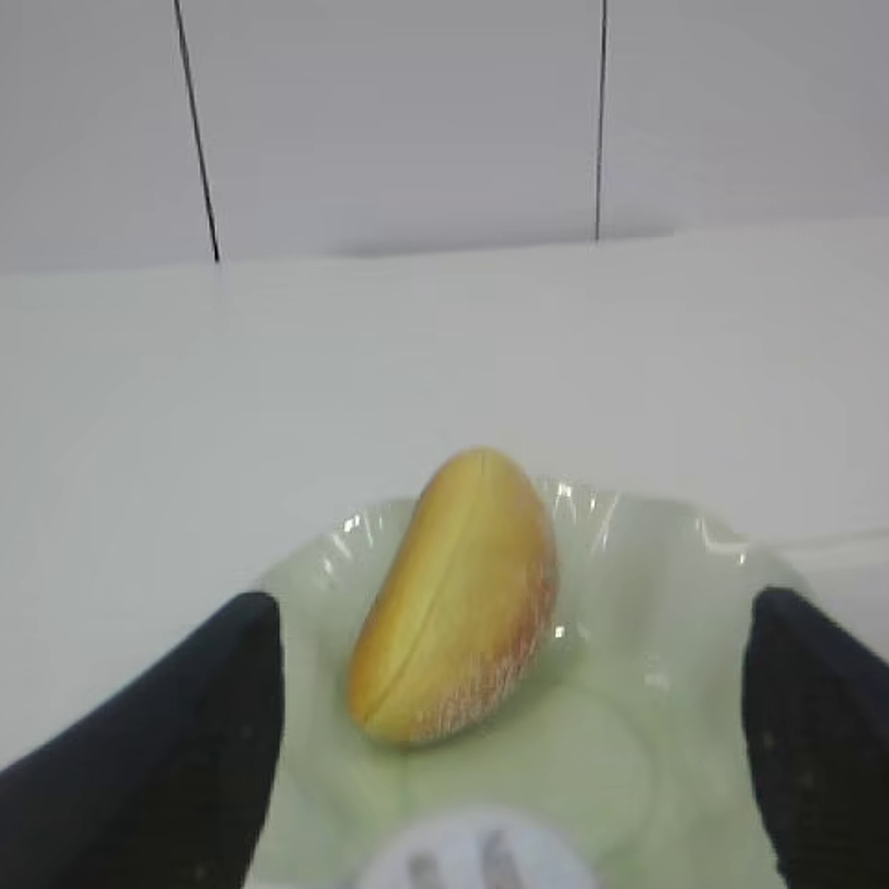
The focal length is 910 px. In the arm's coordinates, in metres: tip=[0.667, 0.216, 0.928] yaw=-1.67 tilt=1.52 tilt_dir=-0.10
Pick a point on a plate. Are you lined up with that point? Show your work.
Plate: pixel (613, 745)
Where the gripper would land if it went straight down: below the picture
Offset right in the picture ≈ 0.044 m
Offset up in the picture ≈ 0.156 m
Picture right, in the arm's axes = (cos(yaw), sin(yaw)) = (cos(-1.67), sin(-1.67)) = (-0.099, -0.995)
Picture up, in the arm's axes = (-sin(yaw), cos(yaw)) = (0.995, -0.099)
Move = offset right · picture right + offset up · picture up = 0.044 · (-0.099, -0.995) + 0.156 · (0.995, -0.099) = (0.151, -0.059) m
New position = tip + move = (0.667, 0.216) + (0.151, -0.059) = (0.818, 0.157) m
Distance to move = √(0.151² + (-0.059)²) = 0.162 m
Lined up (within 0.02 m)? 0.162 ≥ 0.02, so no
